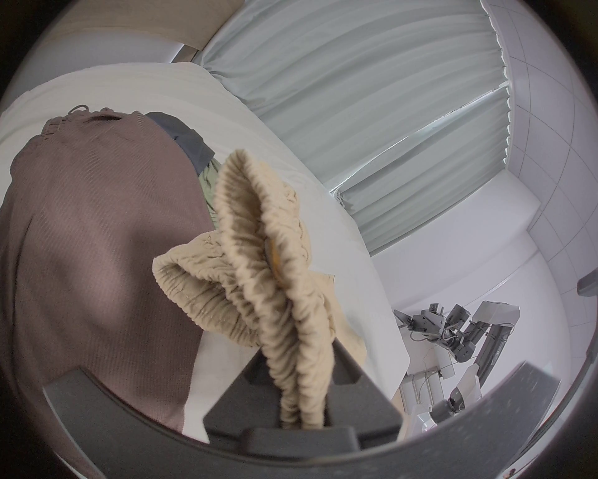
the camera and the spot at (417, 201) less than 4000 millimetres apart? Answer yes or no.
yes
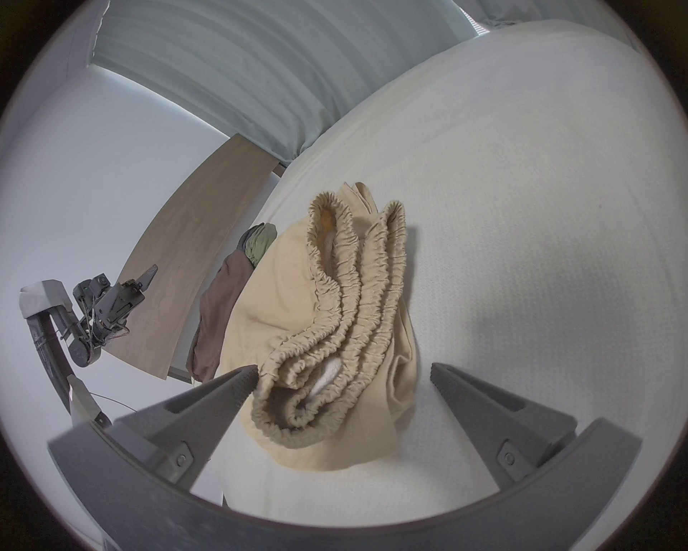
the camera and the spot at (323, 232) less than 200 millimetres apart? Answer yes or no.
yes
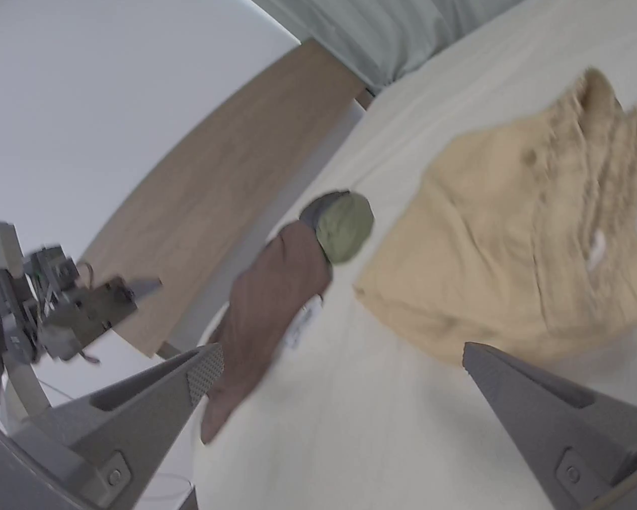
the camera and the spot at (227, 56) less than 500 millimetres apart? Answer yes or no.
no
